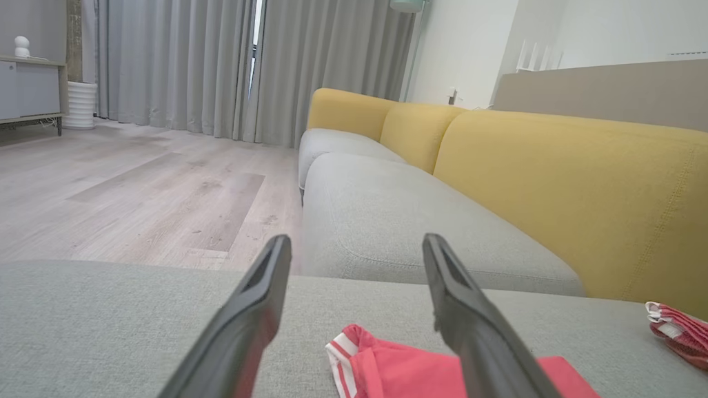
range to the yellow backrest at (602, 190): 2.5 feet
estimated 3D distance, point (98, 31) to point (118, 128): 3.2 feet
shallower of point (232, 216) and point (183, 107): point (232, 216)
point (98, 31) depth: 10.0 feet
